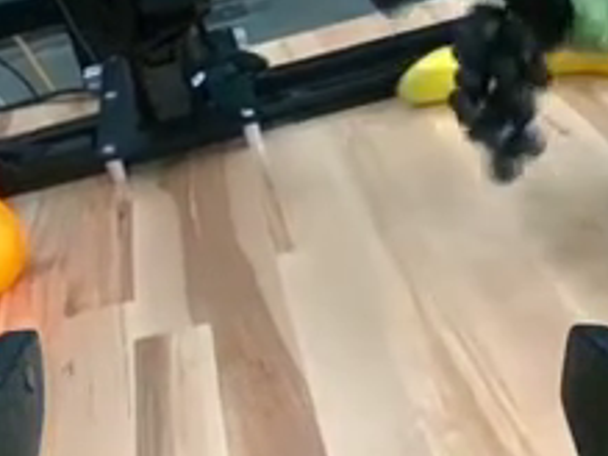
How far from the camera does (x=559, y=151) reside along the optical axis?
580 mm

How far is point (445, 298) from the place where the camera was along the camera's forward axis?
480 mm

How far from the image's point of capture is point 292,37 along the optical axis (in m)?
0.81

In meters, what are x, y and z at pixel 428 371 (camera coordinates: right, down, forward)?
(0.058, 0.068, 0.436)

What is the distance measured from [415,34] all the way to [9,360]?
681mm

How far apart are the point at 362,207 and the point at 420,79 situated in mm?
141

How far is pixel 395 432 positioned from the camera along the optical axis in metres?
0.41

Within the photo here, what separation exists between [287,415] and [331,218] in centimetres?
16.7

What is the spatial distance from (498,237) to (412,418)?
143 millimetres

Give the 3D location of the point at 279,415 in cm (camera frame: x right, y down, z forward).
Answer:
(-1.3, 8.9, 43.1)

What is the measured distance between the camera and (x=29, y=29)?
99.4 cm

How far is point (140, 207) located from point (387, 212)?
0.18 meters

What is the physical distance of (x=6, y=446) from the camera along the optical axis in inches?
3.51

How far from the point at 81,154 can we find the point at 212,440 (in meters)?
0.32

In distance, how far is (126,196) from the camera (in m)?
0.64

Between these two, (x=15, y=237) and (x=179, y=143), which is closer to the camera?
(x=15, y=237)

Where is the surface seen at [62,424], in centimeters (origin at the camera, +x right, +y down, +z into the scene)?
(-12.3, 9.9, 45.1)

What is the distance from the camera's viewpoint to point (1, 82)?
97.4 centimetres

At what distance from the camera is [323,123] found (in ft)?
2.21
